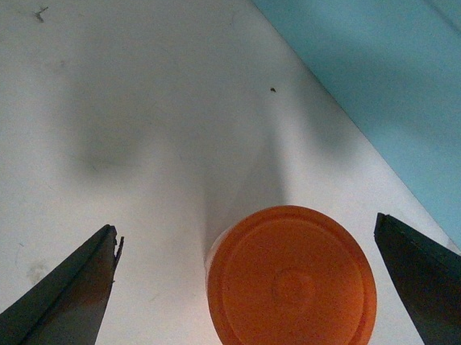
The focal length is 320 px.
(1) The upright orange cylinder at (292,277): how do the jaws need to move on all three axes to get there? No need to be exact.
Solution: Right 1 cm / down 0 cm / back 2 cm
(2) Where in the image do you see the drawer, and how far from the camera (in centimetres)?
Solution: Drawer not found
